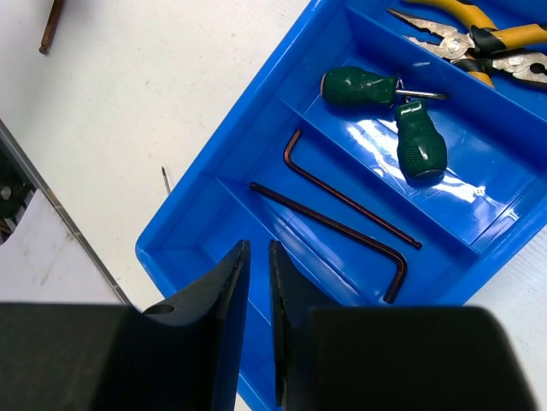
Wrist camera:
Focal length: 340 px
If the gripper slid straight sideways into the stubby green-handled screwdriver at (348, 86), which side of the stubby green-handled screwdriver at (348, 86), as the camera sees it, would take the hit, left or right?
left

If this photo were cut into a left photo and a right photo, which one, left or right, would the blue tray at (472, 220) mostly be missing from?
left

